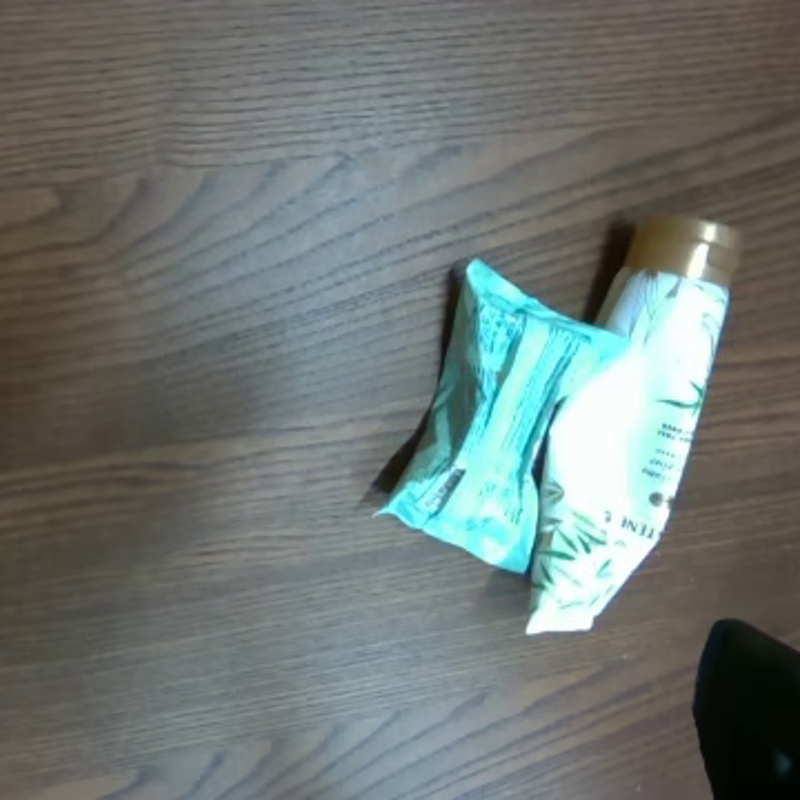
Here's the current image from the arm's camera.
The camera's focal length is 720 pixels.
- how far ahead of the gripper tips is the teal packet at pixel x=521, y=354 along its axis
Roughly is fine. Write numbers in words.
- twenty-three centimetres
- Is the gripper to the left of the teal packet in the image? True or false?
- true
